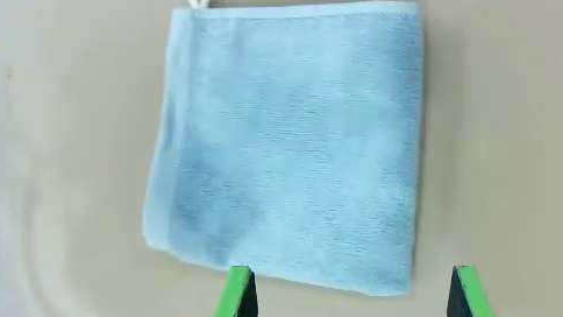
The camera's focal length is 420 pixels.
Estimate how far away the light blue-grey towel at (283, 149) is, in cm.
28.4
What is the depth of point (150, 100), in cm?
30.1
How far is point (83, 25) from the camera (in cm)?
31.0
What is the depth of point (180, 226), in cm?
27.4
